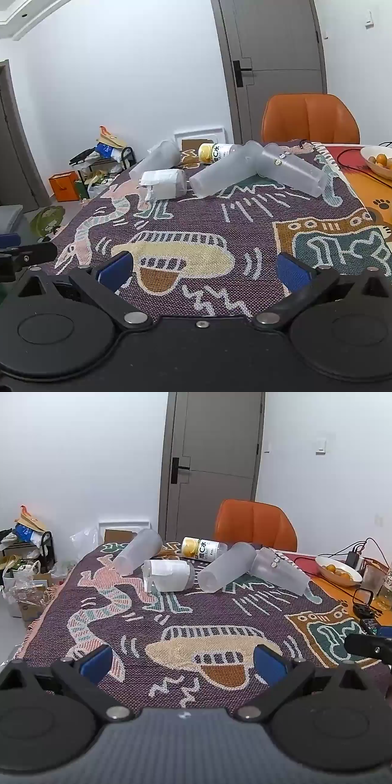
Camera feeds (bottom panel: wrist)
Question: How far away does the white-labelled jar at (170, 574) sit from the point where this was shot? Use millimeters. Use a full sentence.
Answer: Looking through the camera, the white-labelled jar at (170, 574) is about 431 mm away.

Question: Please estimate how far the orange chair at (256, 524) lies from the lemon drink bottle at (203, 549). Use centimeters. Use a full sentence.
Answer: The 3D distance between the orange chair at (256, 524) and the lemon drink bottle at (203, 549) comes to 57.8 cm.

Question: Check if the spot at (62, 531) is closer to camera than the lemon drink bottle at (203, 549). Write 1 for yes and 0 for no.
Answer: 0

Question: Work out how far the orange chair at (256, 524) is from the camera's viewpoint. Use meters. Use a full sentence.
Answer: The depth of the orange chair at (256, 524) is 1.055 m.

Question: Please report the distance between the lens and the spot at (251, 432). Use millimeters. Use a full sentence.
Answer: Relative to the camera, the spot at (251, 432) sits at a depth of 1565 mm.

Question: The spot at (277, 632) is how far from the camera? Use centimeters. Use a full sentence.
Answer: The depth of the spot at (277, 632) is 38.2 cm.

